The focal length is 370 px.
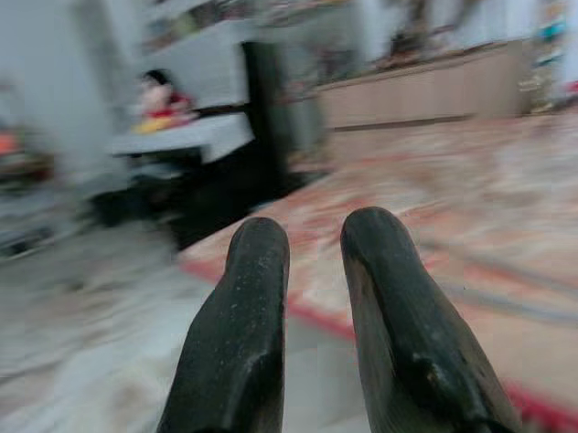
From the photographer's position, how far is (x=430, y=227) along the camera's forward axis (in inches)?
17.19

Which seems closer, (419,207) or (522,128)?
(419,207)

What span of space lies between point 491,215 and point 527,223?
4.1 cm

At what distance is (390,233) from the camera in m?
0.088

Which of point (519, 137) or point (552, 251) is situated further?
point (519, 137)

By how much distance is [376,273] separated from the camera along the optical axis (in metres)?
0.075

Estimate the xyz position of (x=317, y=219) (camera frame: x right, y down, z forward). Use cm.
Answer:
(4.1, 0.5, 54.1)

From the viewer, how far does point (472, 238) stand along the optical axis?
39.9 cm

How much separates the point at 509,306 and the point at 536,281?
44 millimetres

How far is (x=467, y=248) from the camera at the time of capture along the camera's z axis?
0.381m

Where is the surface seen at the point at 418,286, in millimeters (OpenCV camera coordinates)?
(24, 13, 69)

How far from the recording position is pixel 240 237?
9.4 centimetres

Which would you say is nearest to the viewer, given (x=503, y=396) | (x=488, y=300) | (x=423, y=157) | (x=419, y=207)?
(x=503, y=396)

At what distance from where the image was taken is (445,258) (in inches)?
14.44

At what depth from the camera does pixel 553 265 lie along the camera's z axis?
0.333 metres

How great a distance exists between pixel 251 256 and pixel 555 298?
305 millimetres

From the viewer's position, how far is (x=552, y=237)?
0.380 metres

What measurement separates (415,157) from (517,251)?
51.8cm

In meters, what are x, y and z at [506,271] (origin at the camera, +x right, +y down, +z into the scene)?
(0.193, 0.049, 0.332)

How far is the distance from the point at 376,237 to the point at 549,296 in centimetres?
28.4

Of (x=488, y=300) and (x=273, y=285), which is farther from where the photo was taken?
(x=488, y=300)

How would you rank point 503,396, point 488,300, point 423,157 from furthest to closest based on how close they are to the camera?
point 423,157 → point 488,300 → point 503,396
